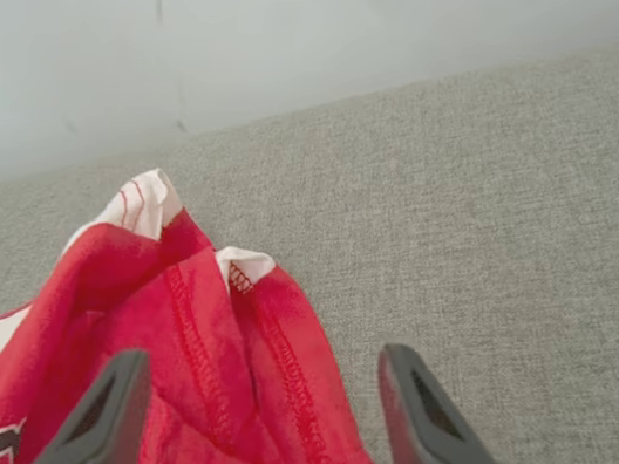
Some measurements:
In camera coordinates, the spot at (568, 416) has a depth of 0.154 m.
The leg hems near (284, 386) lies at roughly 0.174 m from the camera.
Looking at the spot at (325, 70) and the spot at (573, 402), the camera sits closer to the spot at (573, 402).
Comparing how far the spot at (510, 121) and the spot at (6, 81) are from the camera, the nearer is the spot at (510, 121).
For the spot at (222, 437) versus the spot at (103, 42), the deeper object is the spot at (103, 42).
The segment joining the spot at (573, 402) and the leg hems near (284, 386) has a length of 0.082 m.
